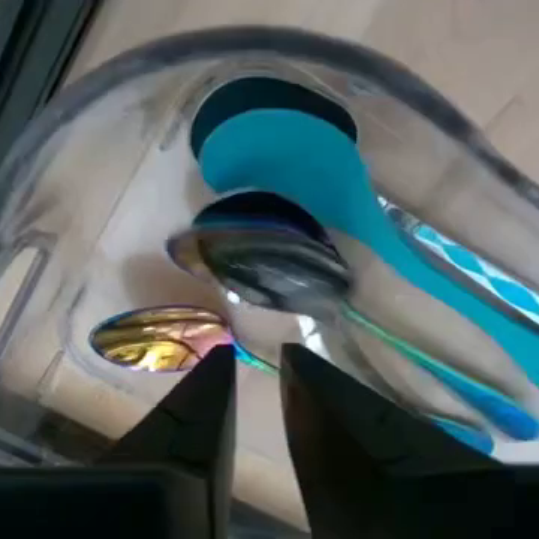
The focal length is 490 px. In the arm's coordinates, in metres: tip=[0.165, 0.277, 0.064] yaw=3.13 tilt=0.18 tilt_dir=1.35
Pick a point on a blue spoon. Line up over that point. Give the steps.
Blue spoon: at (325, 165)
Where the gripper would land: (246, 270)
Error right in the image ≈ 0.023 m
Error up in the image ≈ 0.029 m
Image right, in the arm's axes = (cos(yaw), sin(yaw)) = (cos(3.13), sin(3.13)) = (-1.000, 0.012)
Image up, in the arm's axes = (-sin(yaw), cos(yaw)) = (-0.012, -1.000)
Move = error right * image right + error up * image up = 0.023 * (-1.000, 0.012) + 0.029 * (-0.012, -1.000) = (-0.023, -0.029) m
Target = tip + move = (0.165, 0.277) + (-0.023, -0.029) = (0.142, 0.248) m
Distance to move = sqrt((-0.023)^2 + (-0.029)^2) = 0.037 m
Already lined up (within 0.02 m)? 0.037 >= 0.02, so no
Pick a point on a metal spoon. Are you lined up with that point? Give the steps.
Metal spoon: at (271, 270)
Where the gripper would land: (246, 270)
Error right in the image ≈ 0.008 m
Error up in the image ≈ 0.000 m
Image right, in the arm's axes = (cos(yaw), sin(yaw)) = (cos(3.13), sin(3.13)) = (-1.000, 0.012)
Image up, in the arm's axes = (-sin(yaw), cos(yaw)) = (-0.012, -1.000)
Move = error right * image right + error up * image up = 0.008 * (-1.000, 0.012) + 0.000 * (-0.012, -1.000) = (-0.008, 0.000) m
Target = tip + move = (0.165, 0.277) + (-0.008, 0.000) = (0.157, 0.277) m
Distance to move = sqrt((-0.008)^2 + 0.000^2) = 0.008 m
Lined up (within 0.02 m)? 0.008 < 0.02, so yes
